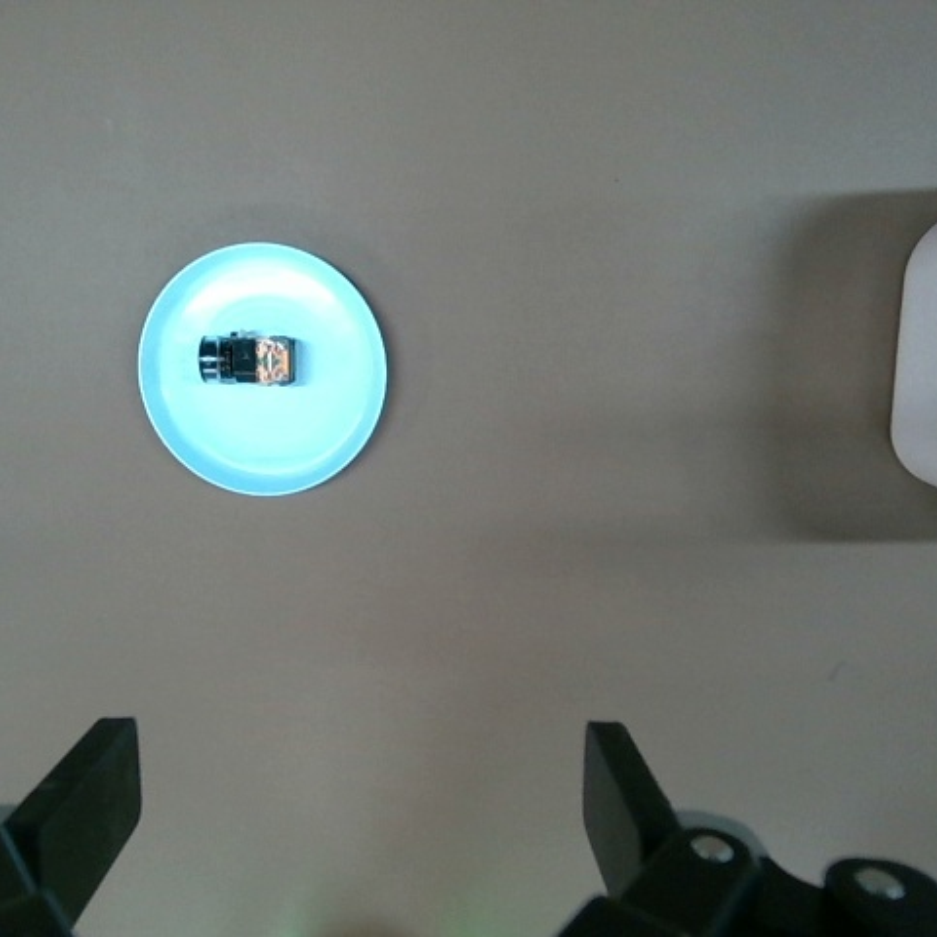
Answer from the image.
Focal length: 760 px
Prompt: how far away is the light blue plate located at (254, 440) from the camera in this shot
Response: 580 millimetres

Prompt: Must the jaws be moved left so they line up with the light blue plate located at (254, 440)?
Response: Yes

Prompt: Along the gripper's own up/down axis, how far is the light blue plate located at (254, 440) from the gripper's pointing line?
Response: Up by 54 millimetres

